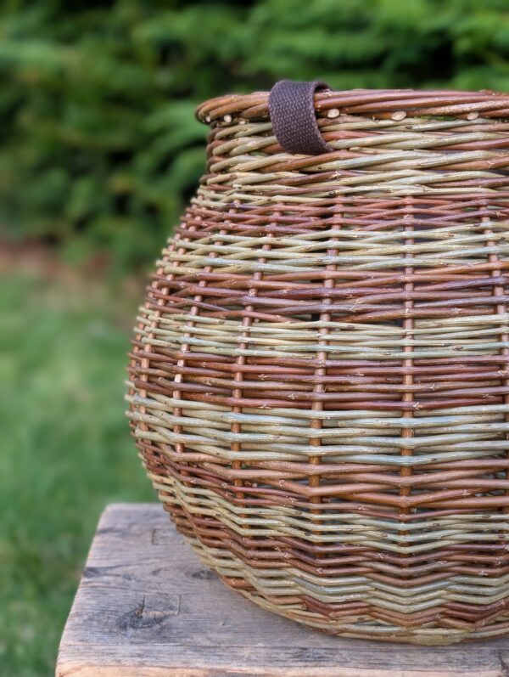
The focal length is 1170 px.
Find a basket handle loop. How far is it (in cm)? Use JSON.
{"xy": [297, 117], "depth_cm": 66.0}
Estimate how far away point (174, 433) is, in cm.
69.5
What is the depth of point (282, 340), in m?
0.66
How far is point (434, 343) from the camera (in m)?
0.64
